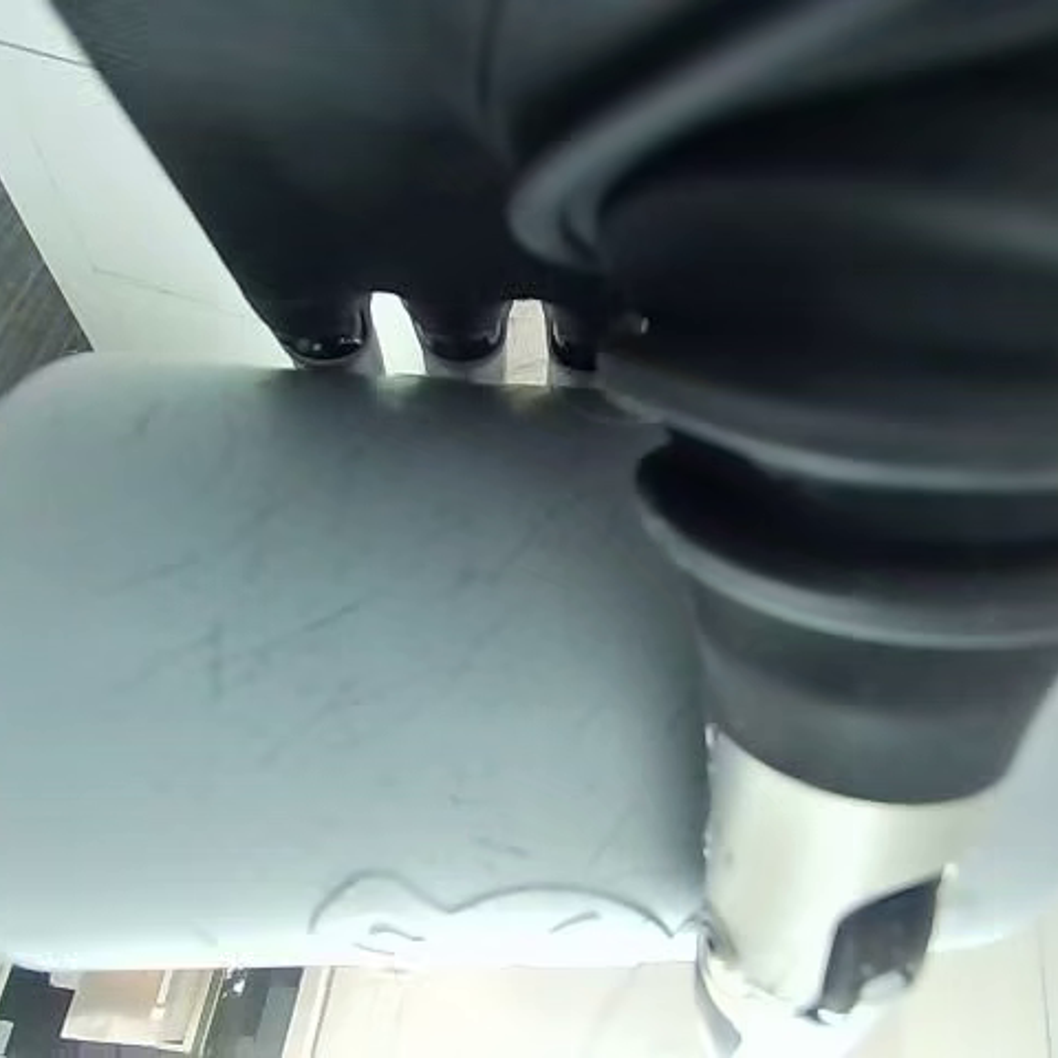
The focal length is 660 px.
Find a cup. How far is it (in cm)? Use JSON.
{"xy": [307, 662], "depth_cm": 7.5}
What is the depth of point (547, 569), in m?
0.080
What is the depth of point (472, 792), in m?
0.077
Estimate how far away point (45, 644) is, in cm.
7.4
